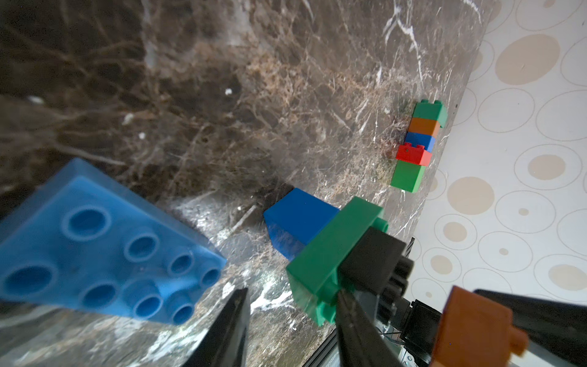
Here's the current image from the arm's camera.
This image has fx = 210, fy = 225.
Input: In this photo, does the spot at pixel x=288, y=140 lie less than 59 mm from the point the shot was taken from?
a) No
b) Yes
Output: a
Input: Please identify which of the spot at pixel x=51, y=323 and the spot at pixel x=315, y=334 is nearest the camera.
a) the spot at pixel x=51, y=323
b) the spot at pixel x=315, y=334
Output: a
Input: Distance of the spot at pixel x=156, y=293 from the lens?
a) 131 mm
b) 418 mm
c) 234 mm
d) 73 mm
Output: d
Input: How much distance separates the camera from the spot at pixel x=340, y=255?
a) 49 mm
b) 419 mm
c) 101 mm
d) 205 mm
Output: c
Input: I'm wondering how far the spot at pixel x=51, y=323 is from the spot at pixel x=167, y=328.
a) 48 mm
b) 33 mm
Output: a
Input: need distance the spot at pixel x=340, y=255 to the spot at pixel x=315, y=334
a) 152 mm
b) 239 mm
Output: b
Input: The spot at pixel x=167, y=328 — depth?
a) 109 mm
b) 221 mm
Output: a
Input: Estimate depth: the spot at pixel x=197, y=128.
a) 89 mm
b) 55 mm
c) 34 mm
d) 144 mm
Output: a
